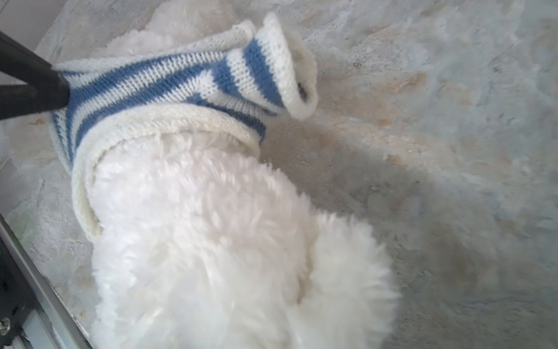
Along the camera's viewing axis, the point at (x=79, y=146) is 11.5 cm out.
The distance between the camera and the point at (x=356, y=26) comes out to 25.8 cm.
Looking at the point at (x=66, y=69) and the point at (x=35, y=30), the camera sits closer to the point at (x=66, y=69).
